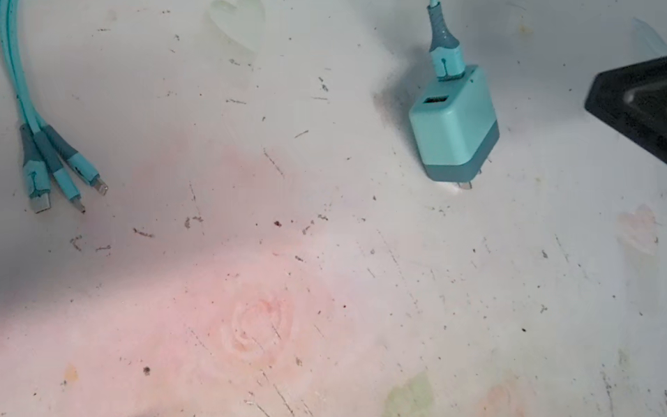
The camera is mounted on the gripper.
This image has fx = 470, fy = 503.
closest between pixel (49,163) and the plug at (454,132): Pixel (49,163)
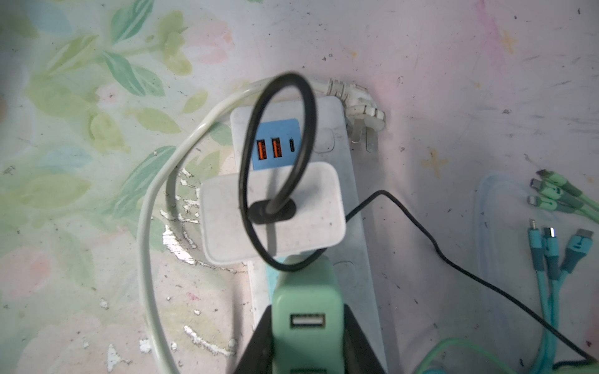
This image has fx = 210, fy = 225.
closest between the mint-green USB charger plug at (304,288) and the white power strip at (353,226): The mint-green USB charger plug
